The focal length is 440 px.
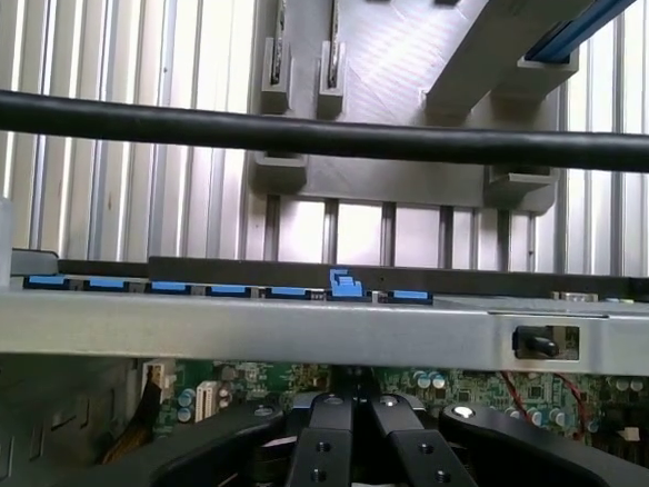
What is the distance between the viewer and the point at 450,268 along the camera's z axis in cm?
29.9

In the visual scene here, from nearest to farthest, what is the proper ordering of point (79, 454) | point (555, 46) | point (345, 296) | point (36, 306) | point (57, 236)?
1. point (36, 306)
2. point (345, 296)
3. point (79, 454)
4. point (555, 46)
5. point (57, 236)

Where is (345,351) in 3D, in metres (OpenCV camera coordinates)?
(0.006, 0.031, 0.122)

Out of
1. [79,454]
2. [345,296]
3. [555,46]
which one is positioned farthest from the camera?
[555,46]

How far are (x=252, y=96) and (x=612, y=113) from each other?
256 millimetres

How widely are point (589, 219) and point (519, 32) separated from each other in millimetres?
165

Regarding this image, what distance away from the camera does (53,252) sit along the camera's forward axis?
0.919ft

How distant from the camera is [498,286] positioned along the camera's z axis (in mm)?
281

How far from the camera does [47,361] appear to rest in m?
0.17

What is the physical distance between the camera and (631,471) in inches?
3.15

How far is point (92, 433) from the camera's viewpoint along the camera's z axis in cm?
20.9

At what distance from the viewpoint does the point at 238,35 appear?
30.7 cm

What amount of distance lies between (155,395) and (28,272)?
10.7 centimetres

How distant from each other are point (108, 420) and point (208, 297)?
0.475ft

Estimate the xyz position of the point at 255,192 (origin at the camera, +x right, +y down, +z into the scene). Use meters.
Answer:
(-0.047, -0.034, 0.299)

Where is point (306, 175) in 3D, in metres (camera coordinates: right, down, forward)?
(-0.012, -0.043, 0.275)

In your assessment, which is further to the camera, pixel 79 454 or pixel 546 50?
pixel 546 50

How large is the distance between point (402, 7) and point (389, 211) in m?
0.14

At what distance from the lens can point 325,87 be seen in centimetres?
27.7

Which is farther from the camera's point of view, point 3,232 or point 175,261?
point 175,261

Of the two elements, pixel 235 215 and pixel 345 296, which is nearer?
pixel 345 296

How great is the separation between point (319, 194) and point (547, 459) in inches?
8.97

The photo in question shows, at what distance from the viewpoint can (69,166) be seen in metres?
0.29
